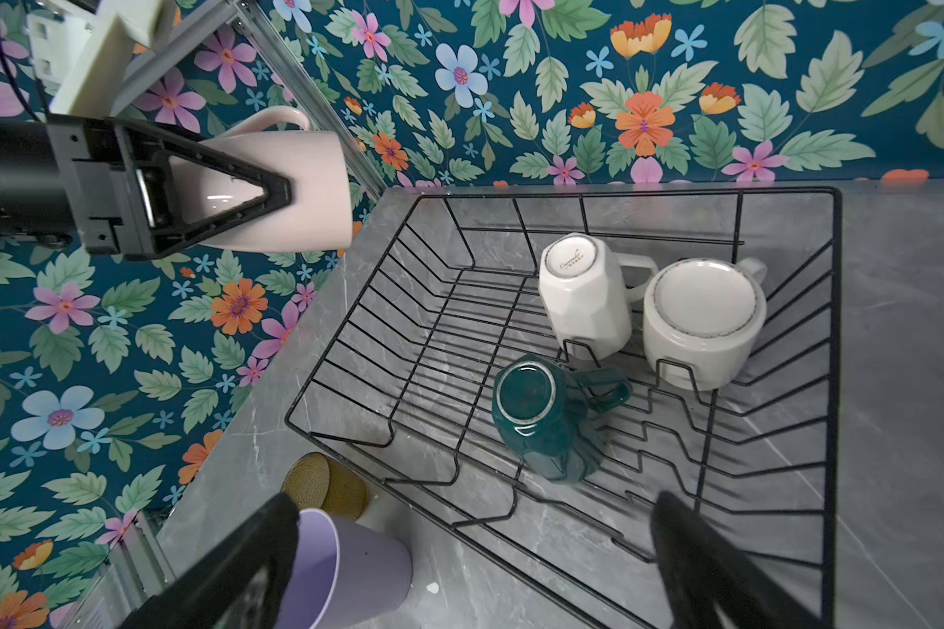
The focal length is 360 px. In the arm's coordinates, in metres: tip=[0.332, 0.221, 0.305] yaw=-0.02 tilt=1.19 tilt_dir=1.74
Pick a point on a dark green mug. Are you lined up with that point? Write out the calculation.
Dark green mug: pixel (547, 400)
Spot straight below the gripper: (613, 588)
Offset right in the image ≈ -0.003 m
Offset up in the image ≈ 0.097 m
Image right, in the arm's axes = (cos(yaw), sin(yaw)) = (cos(-0.02), sin(-0.02)) = (1.000, -0.020)
Image up, in the arm's axes = (-sin(yaw), cos(yaw)) = (0.020, 1.000)
Move = offset right × image right + offset up × image up = -0.003 × (1.000, -0.020) + 0.097 × (0.020, 1.000) = (-0.001, 0.097) m
Goal = tip + move = (0.332, 0.221) + (-0.001, 0.097) = (0.331, 0.318) m
Length of the move = √((-0.001)² + 0.097²) = 0.097 m
Lined up (within 0.02 m)? 0.097 ≥ 0.02, so no
